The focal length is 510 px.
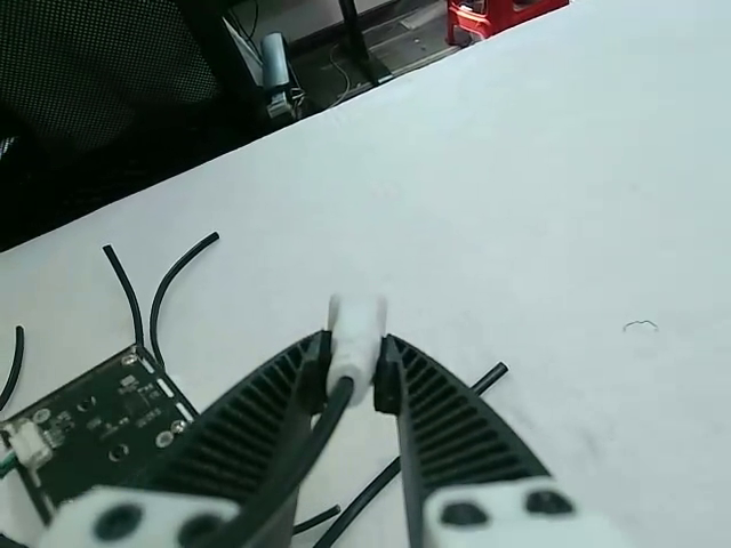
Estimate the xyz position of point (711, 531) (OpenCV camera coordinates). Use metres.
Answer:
(0.123, 0.095, 0.190)

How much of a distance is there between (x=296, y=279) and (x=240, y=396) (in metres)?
0.221

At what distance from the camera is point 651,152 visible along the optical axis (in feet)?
1.036

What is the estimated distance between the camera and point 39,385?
319 millimetres

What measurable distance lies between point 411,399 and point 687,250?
224 mm

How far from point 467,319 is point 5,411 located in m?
0.284

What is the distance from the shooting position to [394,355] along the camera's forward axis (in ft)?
0.405

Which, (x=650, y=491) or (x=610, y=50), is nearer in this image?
(x=650, y=491)

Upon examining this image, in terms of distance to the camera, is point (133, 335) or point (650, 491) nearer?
point (650, 491)

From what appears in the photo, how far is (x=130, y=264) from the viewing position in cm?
37.3

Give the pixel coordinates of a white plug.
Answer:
(358,331)

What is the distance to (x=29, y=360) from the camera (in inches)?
13.25

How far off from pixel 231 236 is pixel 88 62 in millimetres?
556

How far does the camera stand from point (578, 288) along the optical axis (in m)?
0.268

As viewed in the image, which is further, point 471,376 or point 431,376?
point 471,376

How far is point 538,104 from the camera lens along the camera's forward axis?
372 millimetres

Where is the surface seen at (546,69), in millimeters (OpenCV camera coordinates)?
(130, -158, 397)

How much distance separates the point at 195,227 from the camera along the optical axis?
381 millimetres
